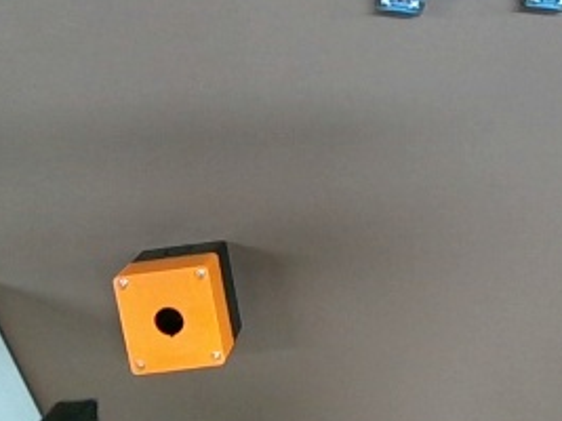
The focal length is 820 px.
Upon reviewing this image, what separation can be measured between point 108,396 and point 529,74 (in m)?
0.436

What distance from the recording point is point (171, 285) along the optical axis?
24.43 inches

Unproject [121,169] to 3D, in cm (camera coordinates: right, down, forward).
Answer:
(-12.5, -3.4, 67.0)

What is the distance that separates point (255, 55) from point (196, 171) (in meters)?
0.104

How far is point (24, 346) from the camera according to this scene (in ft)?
2.373

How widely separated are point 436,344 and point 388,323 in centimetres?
4.3

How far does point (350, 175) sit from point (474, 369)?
19.1cm

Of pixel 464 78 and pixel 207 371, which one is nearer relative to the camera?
pixel 464 78

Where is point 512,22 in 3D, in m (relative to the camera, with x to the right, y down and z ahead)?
(0.175, -0.142, 0.591)

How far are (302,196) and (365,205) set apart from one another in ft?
0.165

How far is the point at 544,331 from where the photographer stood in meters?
0.654

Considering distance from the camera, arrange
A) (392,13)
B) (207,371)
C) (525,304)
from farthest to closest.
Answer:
1. (207,371)
2. (525,304)
3. (392,13)

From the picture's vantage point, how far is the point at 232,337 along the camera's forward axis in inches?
25.55

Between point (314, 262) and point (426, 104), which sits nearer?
point (426, 104)

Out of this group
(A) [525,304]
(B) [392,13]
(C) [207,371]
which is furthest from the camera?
(C) [207,371]

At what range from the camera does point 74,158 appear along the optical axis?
26.51 inches

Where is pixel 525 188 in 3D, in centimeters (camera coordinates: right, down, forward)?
(19.2, -1.7, 62.5)

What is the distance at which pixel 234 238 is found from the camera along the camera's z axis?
2.203 feet

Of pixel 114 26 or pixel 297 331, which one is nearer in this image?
pixel 114 26

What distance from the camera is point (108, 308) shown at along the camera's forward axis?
0.703 m

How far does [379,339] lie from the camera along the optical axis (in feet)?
2.222

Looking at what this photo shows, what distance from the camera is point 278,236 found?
26.20 inches

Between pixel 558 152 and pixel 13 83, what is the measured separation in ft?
1.412
